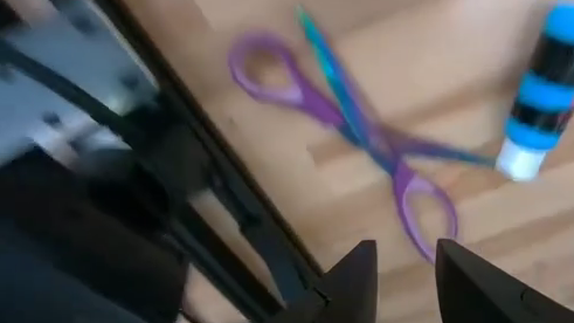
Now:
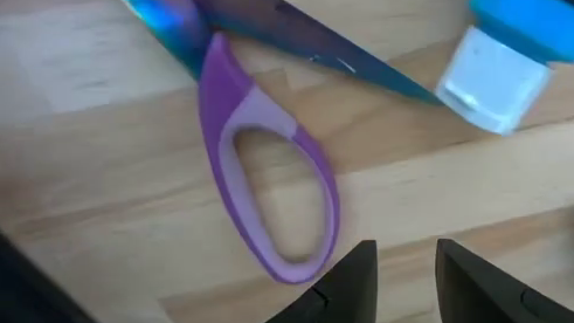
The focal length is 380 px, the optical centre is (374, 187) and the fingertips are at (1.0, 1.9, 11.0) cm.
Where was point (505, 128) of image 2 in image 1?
[530, 177]
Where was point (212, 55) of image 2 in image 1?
[399, 165]
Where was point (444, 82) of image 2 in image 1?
[498, 160]
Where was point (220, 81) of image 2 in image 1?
[402, 174]
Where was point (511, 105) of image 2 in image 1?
[530, 168]
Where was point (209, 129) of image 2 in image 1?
[397, 194]
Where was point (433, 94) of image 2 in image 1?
[495, 161]
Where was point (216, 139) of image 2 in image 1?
[400, 198]
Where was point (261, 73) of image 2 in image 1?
[418, 166]
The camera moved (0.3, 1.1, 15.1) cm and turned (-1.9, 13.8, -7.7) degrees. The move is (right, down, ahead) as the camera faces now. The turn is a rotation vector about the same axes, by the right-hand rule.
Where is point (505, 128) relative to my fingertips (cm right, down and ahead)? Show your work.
Same point in image 1: (530, 177)
Lens distortion: small
Corrected for the turn = (530, 177) rotated by (1.9, -13.8, 7.7) degrees = (432, 179)
Shift in x = 432 - 505 = -73 px
Pixels from centre = 432 - 374 = 58 px
Depth = (focal length * move right - pixels from centre * move ahead) / shift = (380 * 0.3 - 58 * 15.1) / (-73) = (114 - 875.8) / (-73) = -761.8 / (-73) = 10.4 cm
Right of the camera = (x - centre x) * depth / focal length = (505 - 374) * 10.4 / 380 = 3.6 cm
Down from the camera = (y - centre y) * depth / focal length = (128 - 187) * 10.4 / 380 = -1.6 cm
From the fingertips = (right, down, depth) - fingertips = (3.6, -1.6, 10.4) - (1.0, 1.9, 11.0) = (2.6, -3.5, -0.6) cm
Between the fingers? no
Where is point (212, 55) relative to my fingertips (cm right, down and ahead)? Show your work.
Same point in image 1: (399, 165)
Lens distortion: small
Corrected for the turn = (399, 165) rotated by (1.9, -13.8, 7.7) degrees = (311, 149)
Shift in x = 311 - 212 = 99 px
Pixels from centre = 311 - 374 = -63 px
Depth = (focal length * move right - pixels from centre * move ahead) / shift = (380 * 0.3 - (-63) * 15.1) / 99 = (114 - (-951.3)) / 99 = 1065.3 / 99 = 10.8 cm
Right of the camera = (x - centre x) * depth / focal length = (212 - 374) * 10.8 / 380 = -4.6 cm
Down from the camera = (y - centre y) * depth / focal length = (55 - 187) * 10.8 / 380 = -3.8 cm
From the fingertips = (right, down, depth) - fingertips = (-4.6, -3.8, 10.8) - (1.0, 1.9, 11.0) = (-5.6, -5.7, -0.2) cm
Between the fingers? no
